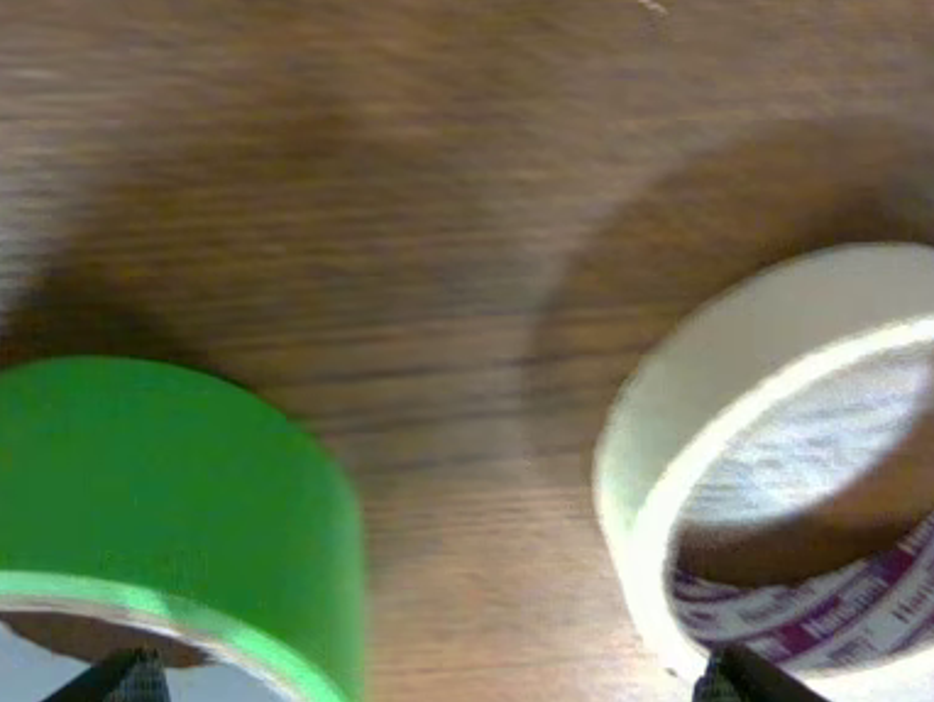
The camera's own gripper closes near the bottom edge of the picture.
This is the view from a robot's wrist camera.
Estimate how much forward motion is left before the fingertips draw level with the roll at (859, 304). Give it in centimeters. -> 4.8 centimeters.
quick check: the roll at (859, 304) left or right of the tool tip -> Right.
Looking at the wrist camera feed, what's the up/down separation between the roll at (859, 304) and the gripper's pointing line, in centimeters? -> Up: 3.2 centimeters.
